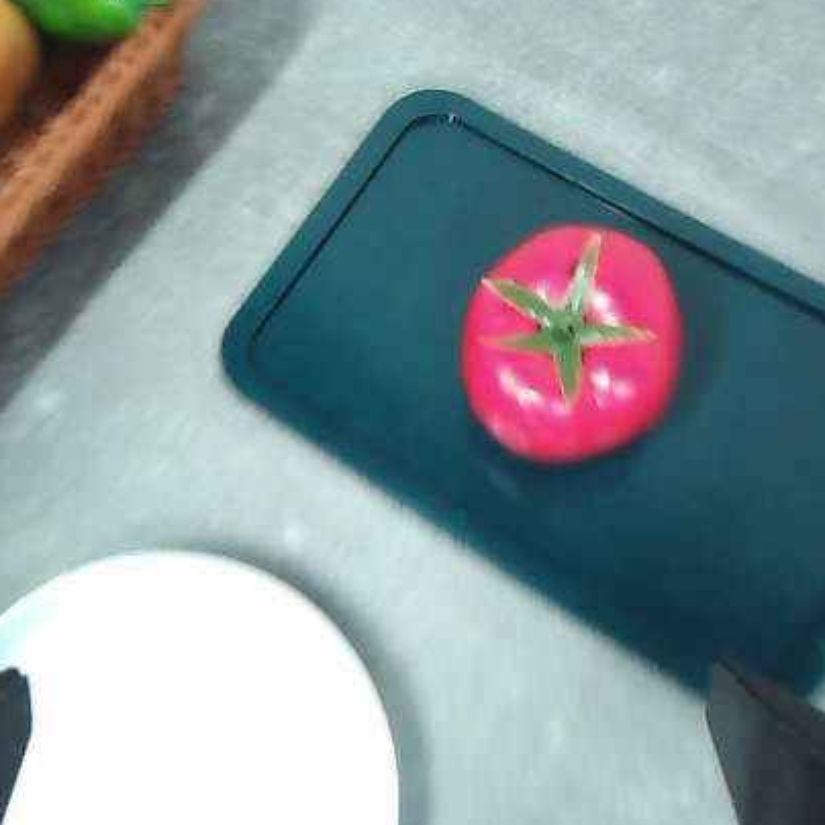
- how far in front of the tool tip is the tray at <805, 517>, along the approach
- around 8.1 inches
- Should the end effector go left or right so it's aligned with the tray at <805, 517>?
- right
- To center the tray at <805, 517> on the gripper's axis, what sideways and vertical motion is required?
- 6.3 inches to the right, 2.6 inches down
